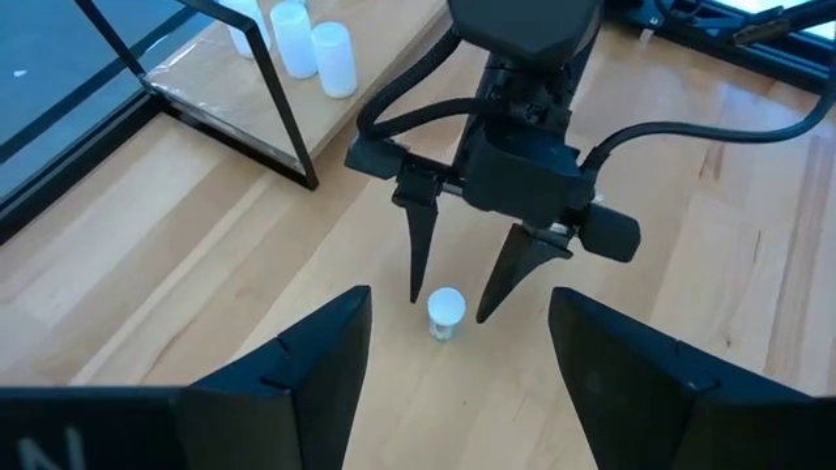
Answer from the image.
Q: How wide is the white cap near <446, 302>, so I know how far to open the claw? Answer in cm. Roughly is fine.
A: 3 centimetres
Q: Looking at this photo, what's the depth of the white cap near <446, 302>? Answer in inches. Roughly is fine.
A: 12 inches
